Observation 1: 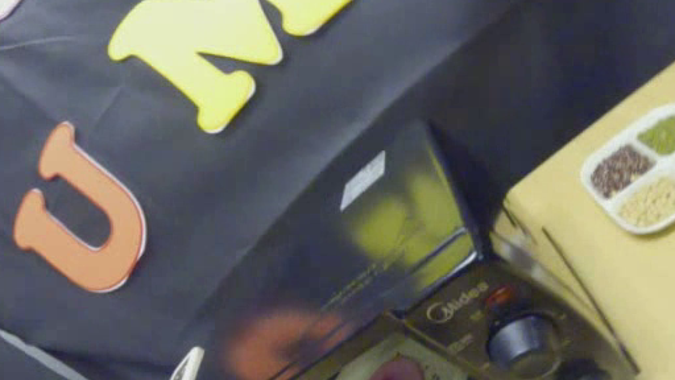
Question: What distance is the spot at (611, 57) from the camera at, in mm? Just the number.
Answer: 526

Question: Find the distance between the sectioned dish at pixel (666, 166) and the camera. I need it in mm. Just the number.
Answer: 319

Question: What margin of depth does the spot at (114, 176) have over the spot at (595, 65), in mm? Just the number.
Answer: 173

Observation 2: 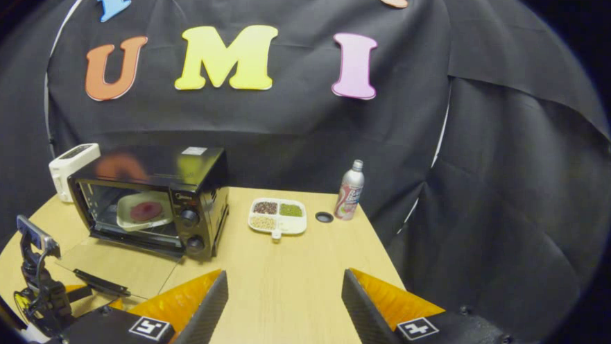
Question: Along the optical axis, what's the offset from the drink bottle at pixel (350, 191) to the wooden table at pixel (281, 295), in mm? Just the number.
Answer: -261

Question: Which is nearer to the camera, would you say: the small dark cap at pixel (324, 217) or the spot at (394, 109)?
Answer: small dark cap at pixel (324, 217)

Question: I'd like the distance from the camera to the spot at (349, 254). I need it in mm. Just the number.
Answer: 496

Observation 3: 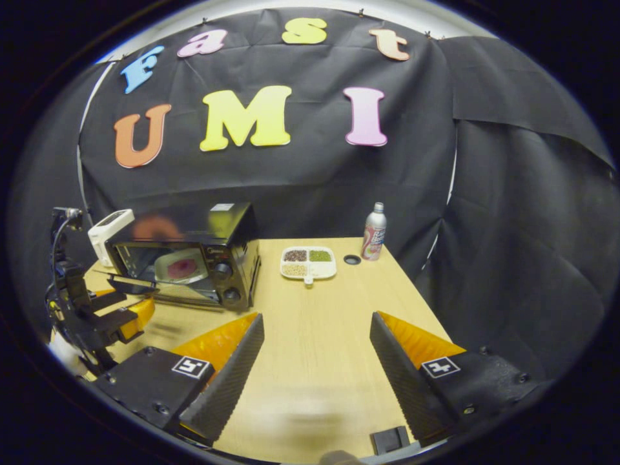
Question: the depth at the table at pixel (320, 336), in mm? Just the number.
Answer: 360

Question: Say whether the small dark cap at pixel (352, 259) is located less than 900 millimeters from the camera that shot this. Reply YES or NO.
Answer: YES

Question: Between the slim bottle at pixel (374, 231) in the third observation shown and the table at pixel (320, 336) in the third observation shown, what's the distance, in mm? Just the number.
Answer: 366

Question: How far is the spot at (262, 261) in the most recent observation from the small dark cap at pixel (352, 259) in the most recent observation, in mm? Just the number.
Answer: 279

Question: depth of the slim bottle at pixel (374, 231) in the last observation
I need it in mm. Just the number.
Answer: 586

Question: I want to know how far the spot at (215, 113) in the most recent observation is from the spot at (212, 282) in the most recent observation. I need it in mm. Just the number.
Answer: 672

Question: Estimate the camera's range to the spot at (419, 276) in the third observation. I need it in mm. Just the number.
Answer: 998

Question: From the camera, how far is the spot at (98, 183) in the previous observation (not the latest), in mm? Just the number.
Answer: 306

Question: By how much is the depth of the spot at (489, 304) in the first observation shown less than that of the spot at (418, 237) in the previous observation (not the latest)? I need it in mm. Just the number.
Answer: 709

